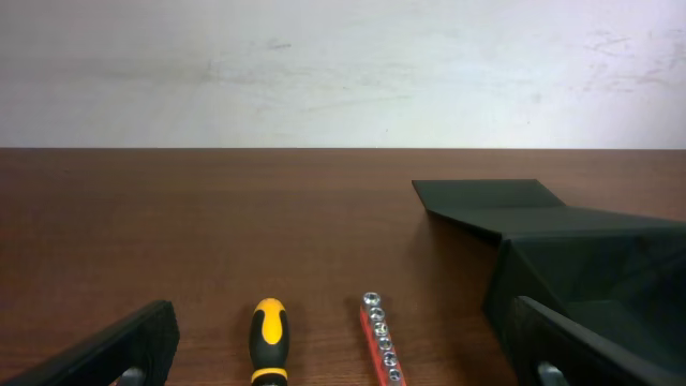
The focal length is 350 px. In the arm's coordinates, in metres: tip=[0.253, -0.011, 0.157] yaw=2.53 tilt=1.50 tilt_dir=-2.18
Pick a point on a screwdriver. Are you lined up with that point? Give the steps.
Screwdriver: at (268, 343)
Going straight down, the gripper lands: below the image
Offset right in the image ≈ -0.047 m
Offset up in the image ≈ 0.094 m
Image right, in the arm's axes = (cos(yaw), sin(yaw)) = (cos(2.53), sin(2.53)) = (-0.819, 0.574)
Image up, in the arm's axes = (-sin(yaw), cos(yaw)) = (-0.574, -0.819)
Move = offset right × image right + offset up × image up = -0.047 × (-0.819, 0.574) + 0.094 × (-0.574, -0.819) = (-0.015, -0.104) m
Goal = tip + move = (0.253, -0.011) + (-0.015, -0.104) = (0.238, -0.115) m
Length of the move = √((-0.015)² + (-0.104)²) = 0.105 m
Lined up (within 0.02 m)? 0.105 ≥ 0.02, so no
